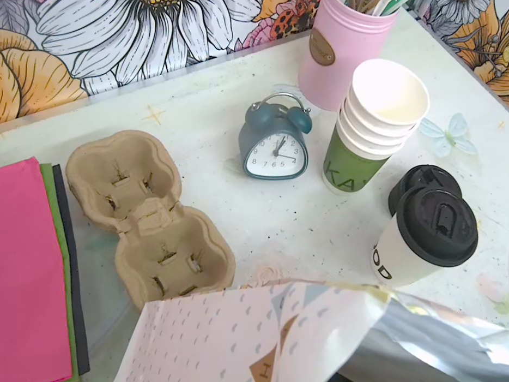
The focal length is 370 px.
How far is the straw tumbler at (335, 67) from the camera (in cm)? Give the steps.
Actual span ≈ 14.5 cm
Endpoints: (321, 107), (357, 11)
Span in pixels = √((357 − 321)² + (107 − 11)²) = 103 px
Depth = focal length × actual span ÷ span in pixels = 370 × 14.5 ÷ 103 = 52.1 cm
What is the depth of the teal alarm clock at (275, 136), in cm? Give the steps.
Actual span ≈ 8.2 cm
Endpoints: (239, 132), (303, 139)
Span in pixels = √((303 − 239)² + (139 − 132)²) = 64 px
Depth = focal length × actual span ÷ span in pixels = 370 × 8.2 ÷ 64 = 47.4 cm
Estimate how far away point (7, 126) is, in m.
0.480
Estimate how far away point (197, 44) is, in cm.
57.4
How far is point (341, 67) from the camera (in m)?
0.522
